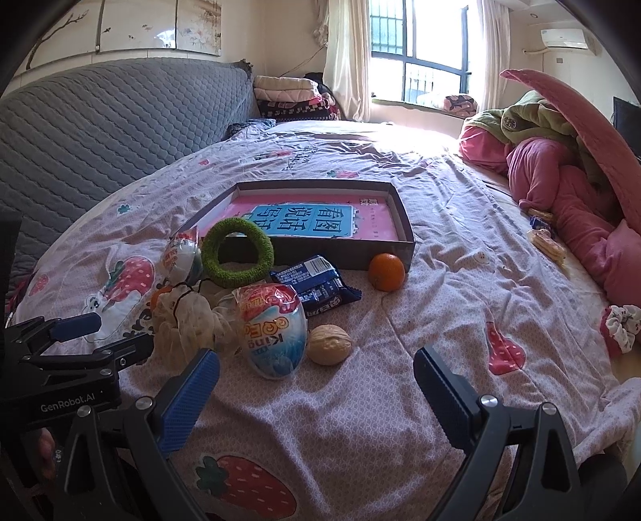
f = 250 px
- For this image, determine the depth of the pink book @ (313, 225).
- 0.344 metres
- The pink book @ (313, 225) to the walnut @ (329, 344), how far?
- 0.210 metres
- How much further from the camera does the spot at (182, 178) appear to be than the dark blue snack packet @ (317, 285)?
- 0.360 metres
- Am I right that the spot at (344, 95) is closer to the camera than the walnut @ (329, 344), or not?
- No
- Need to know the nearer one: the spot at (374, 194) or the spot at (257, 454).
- The spot at (257, 454)
